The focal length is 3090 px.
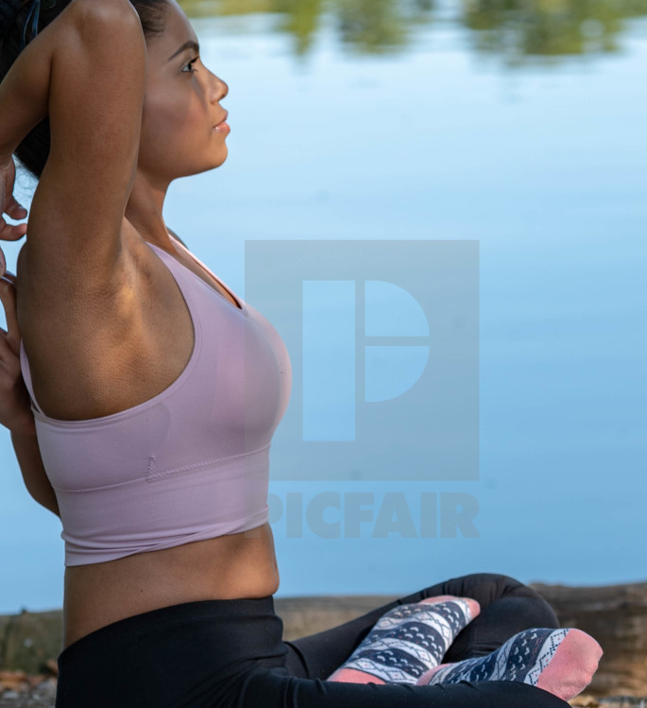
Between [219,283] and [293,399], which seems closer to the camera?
[219,283]

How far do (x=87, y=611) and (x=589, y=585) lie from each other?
2374 millimetres

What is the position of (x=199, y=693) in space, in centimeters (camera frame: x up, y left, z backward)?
(-44, 16, -400)

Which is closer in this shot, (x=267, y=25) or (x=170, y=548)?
(x=170, y=548)

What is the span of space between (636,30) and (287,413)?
11.5 meters

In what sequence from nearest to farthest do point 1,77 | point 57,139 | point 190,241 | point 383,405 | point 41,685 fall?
point 57,139 < point 1,77 < point 41,685 < point 383,405 < point 190,241

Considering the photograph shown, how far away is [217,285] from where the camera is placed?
4.44 metres

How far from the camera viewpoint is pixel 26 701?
20.1ft

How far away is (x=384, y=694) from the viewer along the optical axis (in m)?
3.97

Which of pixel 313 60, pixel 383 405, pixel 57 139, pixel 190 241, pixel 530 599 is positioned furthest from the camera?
pixel 313 60

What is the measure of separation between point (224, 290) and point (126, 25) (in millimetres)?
888

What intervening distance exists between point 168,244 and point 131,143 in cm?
66

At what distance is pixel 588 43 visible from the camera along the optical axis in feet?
63.4

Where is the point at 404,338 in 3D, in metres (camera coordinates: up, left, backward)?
(0.05, -0.27, -10.15)

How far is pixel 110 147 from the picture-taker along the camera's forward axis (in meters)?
3.62

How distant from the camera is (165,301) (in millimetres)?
3995

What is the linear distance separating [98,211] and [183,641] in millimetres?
653

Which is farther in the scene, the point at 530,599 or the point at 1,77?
the point at 530,599

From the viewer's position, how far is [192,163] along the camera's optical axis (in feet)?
14.2

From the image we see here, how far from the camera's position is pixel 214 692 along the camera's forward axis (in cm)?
401

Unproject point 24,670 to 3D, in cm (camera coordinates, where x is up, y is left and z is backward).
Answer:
(-65, 61, -634)

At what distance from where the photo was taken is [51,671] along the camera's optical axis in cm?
632

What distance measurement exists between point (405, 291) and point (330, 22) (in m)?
10.1
